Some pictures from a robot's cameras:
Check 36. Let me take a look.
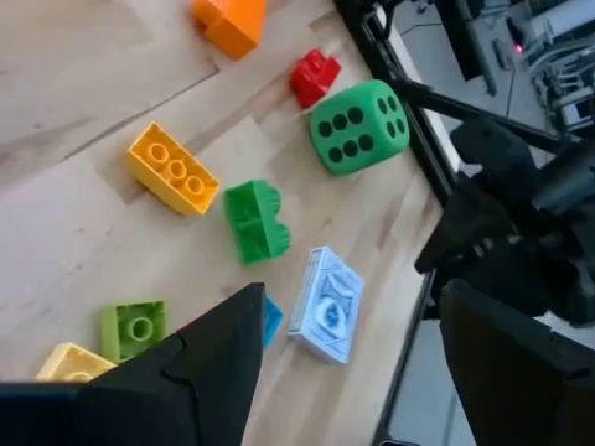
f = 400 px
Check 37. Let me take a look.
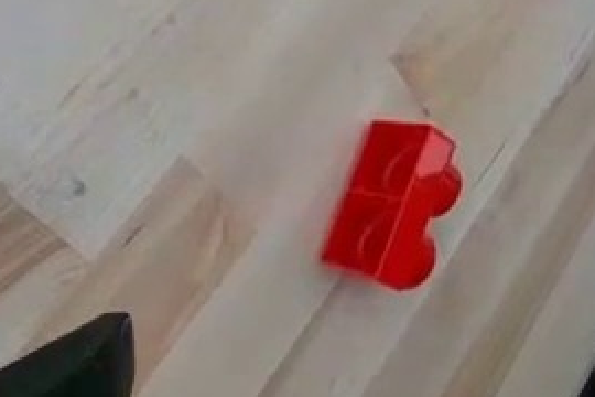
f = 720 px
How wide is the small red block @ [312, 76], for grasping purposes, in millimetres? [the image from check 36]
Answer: 42 millimetres
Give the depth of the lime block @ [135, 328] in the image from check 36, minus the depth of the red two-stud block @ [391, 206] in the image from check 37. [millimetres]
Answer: -42 millimetres
